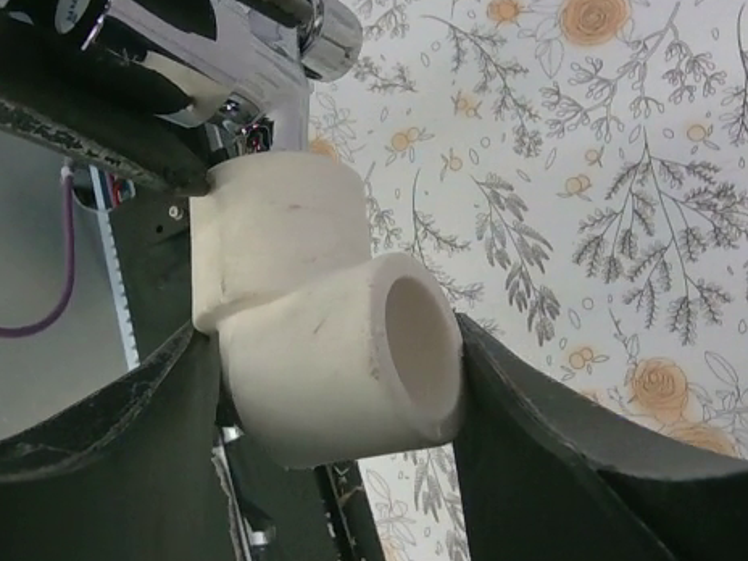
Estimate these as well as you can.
Prompt: For alignment with the faucet, what lateral step should the arm take? (Unit: cm) Answer in JSON. Count right as positive.
Response: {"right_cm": -2.4}

Prompt: How far are the pincers' tips from the white plastic elbow fitting? (Unit: cm) Answer in JSON.
Response: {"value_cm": 4.4}

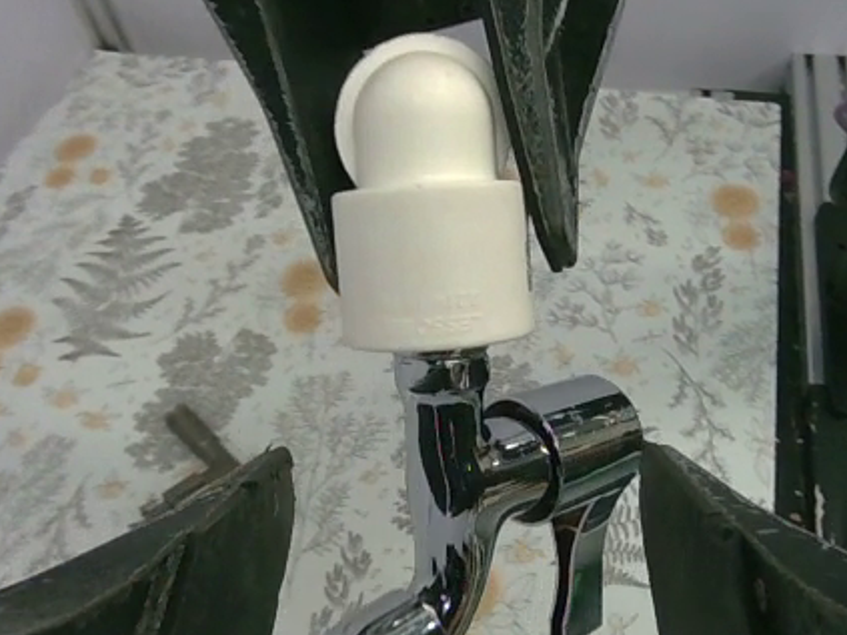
Prompt: For alignment with the white elbow fitting, what lateral step should the arm take? (Unit: cm) Answer in JSON. Count right as positive.
Response: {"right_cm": -0.6}

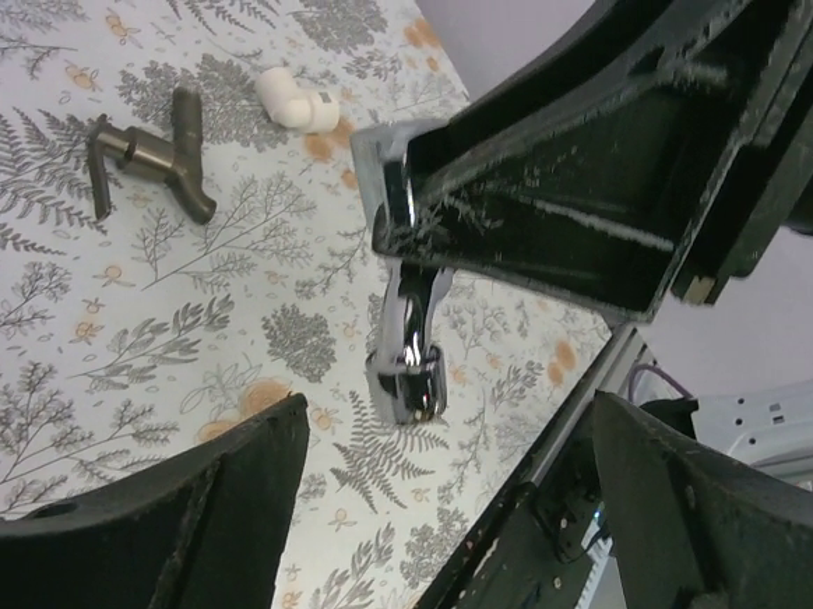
Prompt: For alignment with the bronze faucet, what lateral step should the arm take? (Unit: cm) Answer in JSON. Use signs: + is right.
Response: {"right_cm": -19.5}

